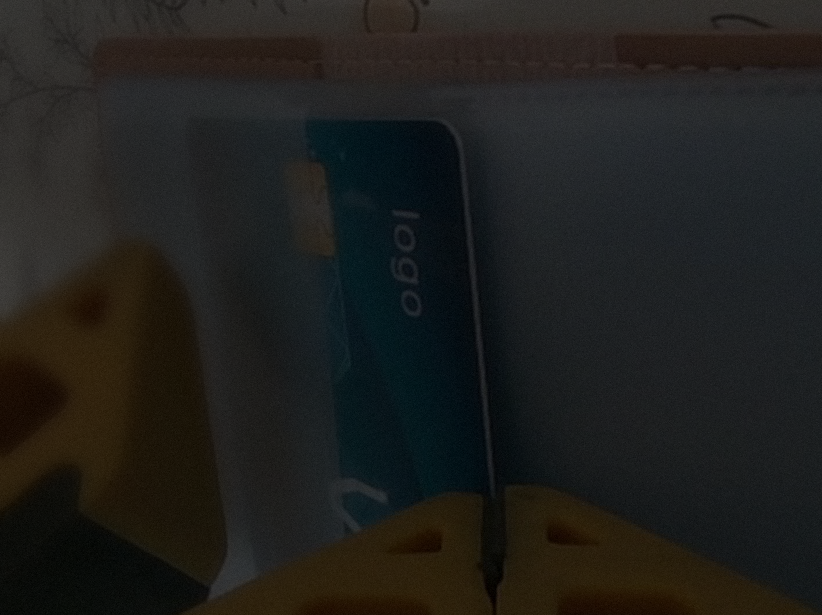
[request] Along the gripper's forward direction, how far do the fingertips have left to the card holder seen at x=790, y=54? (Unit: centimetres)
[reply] 0.9 cm
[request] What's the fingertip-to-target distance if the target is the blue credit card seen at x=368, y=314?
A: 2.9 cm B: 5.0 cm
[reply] A
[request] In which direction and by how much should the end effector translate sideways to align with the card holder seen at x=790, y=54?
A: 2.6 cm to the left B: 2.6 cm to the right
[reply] B
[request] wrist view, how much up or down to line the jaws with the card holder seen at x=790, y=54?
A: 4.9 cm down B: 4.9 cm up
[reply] B
